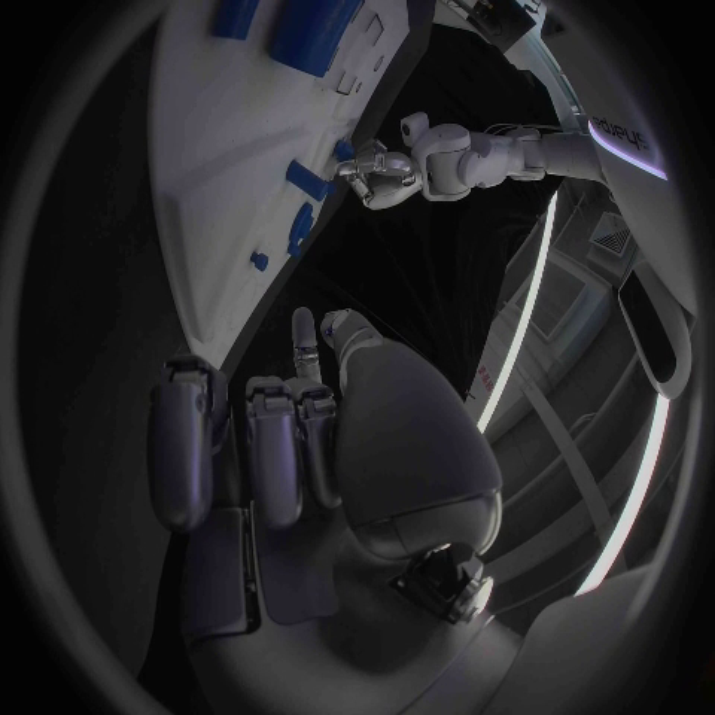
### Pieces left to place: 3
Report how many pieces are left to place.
3 pieces

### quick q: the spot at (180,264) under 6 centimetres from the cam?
No

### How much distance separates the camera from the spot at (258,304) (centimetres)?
31.4 centimetres

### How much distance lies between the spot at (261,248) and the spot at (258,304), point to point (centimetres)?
14.7 centimetres

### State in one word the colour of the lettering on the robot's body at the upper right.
Black

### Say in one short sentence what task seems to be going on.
A robot seems to be handling blue pieces on a white surface.

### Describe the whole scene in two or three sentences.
A dim, round fisheye view shows a large robotic hand with jointed fingers in the foreground and another robot arm and hand farther back. A white surface with several blue pieces and some small cut-outs is at the upper left. Bright strips of light and a ceiling appear on the right.

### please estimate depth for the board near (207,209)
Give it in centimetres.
7.2 centimetres

